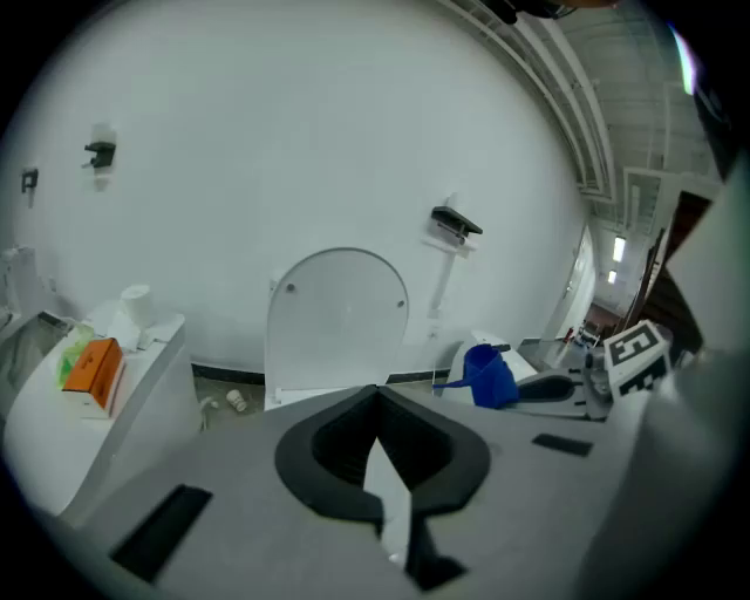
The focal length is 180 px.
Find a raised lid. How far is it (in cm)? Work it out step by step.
Pixel: (336, 320)
Opposite edges: (268, 318), (407, 318)
Apparent size = 407 - 268 = 139 px
True size ≈ 34.1 cm
Distance from the camera = focal length · true size / apparent size = 180 · 34.1 / 139 = 44.2 cm
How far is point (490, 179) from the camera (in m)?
0.78
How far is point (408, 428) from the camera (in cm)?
7.5
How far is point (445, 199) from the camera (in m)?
0.75
